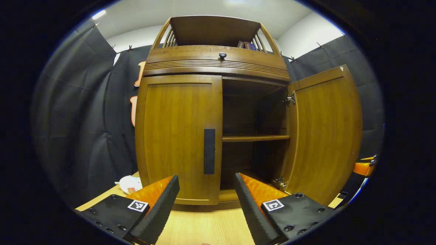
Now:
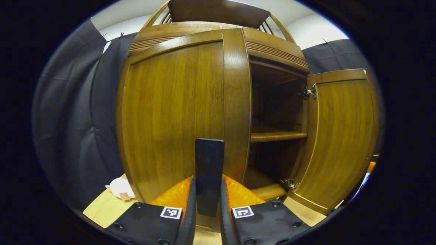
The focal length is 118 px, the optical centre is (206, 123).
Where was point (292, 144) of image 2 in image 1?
[280, 146]
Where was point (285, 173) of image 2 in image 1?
[276, 172]
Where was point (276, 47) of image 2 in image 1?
[258, 63]
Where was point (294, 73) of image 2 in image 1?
[275, 84]
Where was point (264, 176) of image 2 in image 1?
[258, 178]
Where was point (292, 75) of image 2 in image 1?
[274, 85]
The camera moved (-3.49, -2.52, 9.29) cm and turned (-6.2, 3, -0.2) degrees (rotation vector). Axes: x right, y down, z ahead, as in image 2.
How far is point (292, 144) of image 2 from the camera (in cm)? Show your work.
In image 1: (280, 146)
Lens distortion: too large to triangulate
Depth ≈ 34.3 cm
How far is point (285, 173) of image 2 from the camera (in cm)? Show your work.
In image 1: (276, 172)
Lens distortion: too large to triangulate
Depth ≈ 35.3 cm
